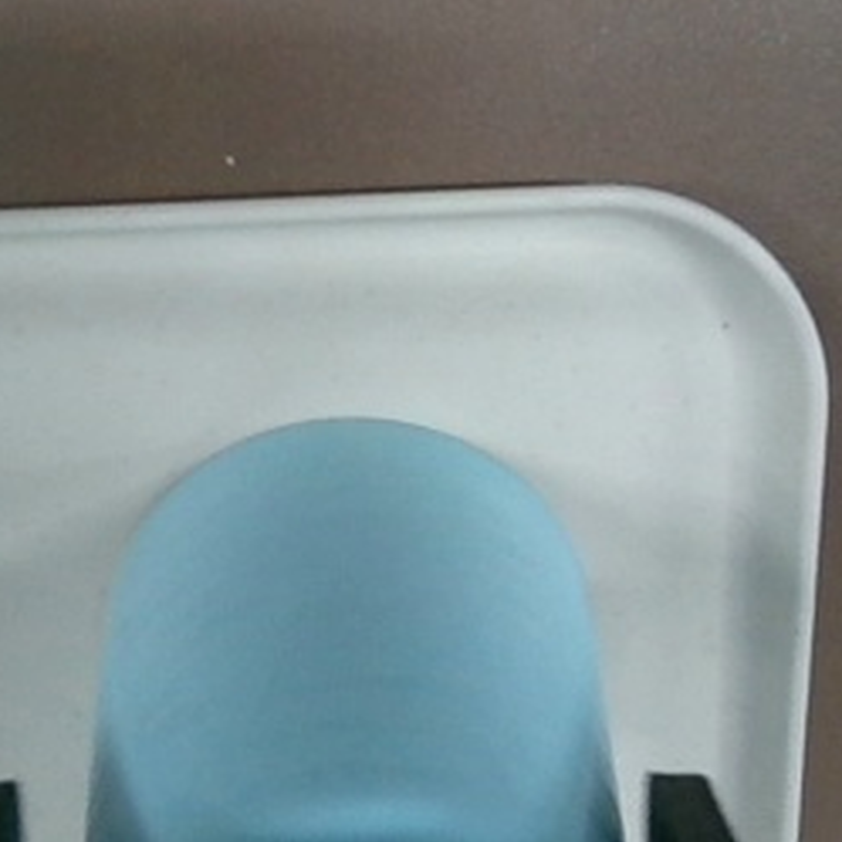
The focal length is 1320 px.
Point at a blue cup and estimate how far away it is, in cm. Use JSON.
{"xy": [346, 759], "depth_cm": 13.2}
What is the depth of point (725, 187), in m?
0.190
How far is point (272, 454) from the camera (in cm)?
18.9
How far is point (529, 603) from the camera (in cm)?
17.4
